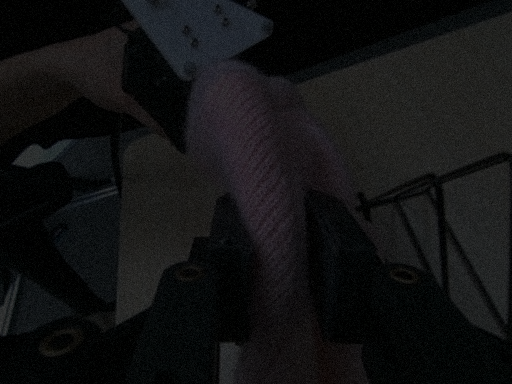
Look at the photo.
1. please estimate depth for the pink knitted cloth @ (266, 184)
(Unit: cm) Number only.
8.4
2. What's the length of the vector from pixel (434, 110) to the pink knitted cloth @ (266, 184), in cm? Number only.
38.2
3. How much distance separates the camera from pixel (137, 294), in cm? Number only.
35.6
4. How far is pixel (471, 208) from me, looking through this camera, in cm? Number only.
32.7
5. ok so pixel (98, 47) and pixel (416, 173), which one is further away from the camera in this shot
pixel (416, 173)
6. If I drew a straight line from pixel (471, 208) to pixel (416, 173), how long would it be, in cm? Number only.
5.9
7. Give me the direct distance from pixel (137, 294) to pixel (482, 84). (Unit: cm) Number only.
44.6
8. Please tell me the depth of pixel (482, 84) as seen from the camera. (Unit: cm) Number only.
40.2
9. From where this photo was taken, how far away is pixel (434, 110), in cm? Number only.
39.8
